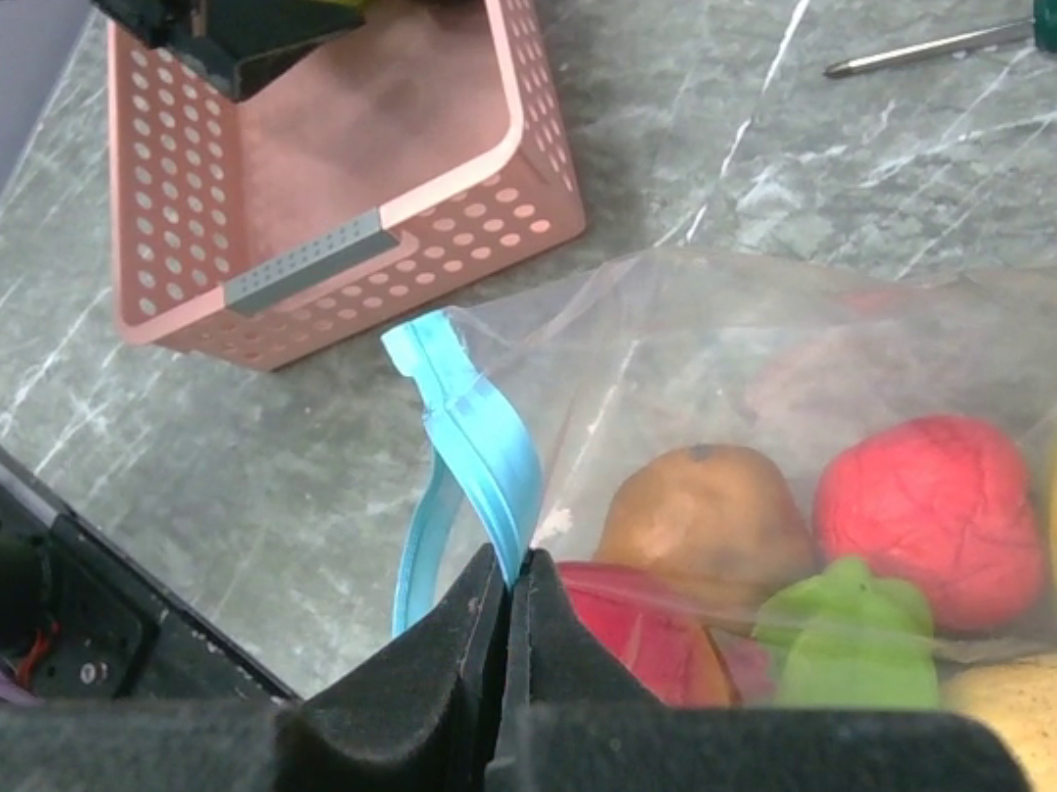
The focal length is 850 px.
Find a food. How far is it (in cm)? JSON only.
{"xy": [920, 496], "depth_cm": 23.9}
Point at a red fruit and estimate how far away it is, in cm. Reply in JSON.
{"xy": [638, 620], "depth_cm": 23.8}
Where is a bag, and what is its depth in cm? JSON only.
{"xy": [973, 493], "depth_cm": 23.5}
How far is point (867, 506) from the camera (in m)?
0.24
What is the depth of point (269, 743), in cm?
3.3
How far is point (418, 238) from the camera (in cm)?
33.5
